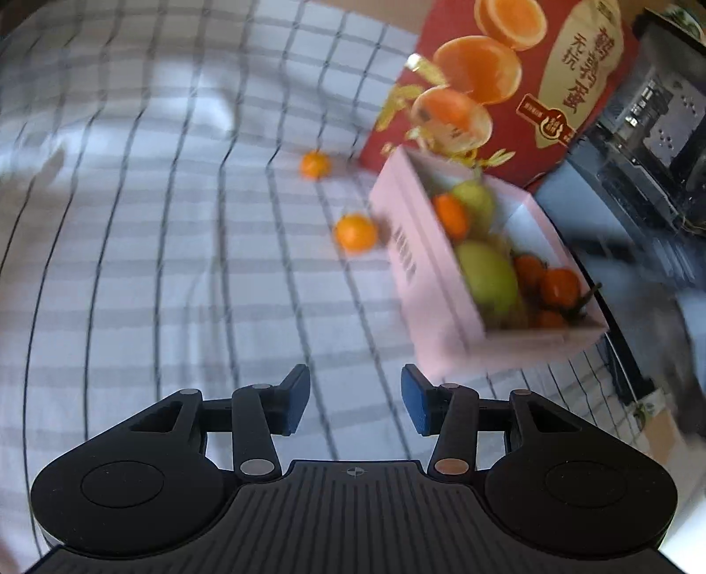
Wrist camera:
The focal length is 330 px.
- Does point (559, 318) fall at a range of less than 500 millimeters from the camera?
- Yes.
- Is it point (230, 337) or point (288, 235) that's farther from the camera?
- Point (288, 235).
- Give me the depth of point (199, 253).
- 216 millimeters.
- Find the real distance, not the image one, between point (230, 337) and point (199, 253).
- 69 millimeters.
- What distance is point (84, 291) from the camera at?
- 164 millimeters.
